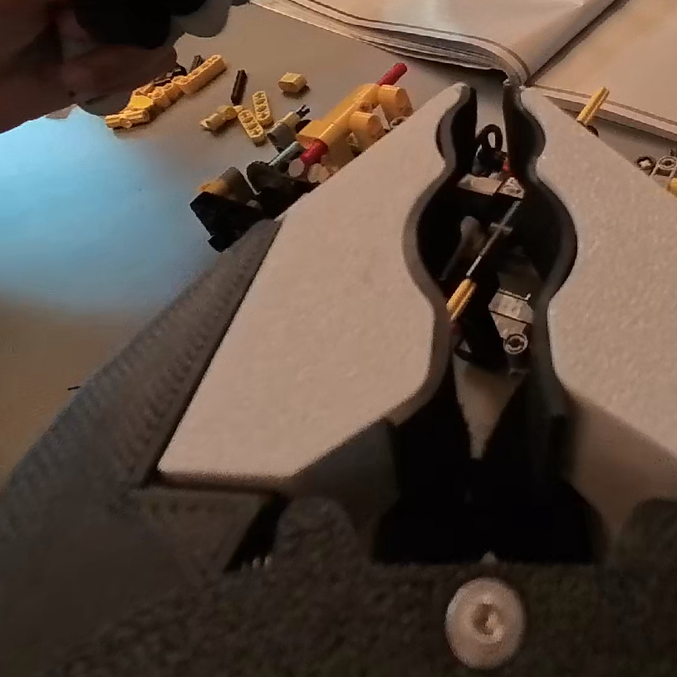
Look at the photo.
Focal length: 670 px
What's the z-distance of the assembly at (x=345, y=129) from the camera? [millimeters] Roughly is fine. 223
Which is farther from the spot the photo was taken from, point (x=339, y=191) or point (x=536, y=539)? point (x=536, y=539)
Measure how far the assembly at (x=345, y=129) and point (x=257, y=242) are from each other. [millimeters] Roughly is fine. 139
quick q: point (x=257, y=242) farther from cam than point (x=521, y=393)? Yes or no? No.
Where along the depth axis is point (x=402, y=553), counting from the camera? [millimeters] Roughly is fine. 202
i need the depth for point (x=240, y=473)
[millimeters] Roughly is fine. 73
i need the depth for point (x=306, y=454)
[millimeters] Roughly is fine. 73
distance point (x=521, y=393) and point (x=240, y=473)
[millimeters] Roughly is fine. 153
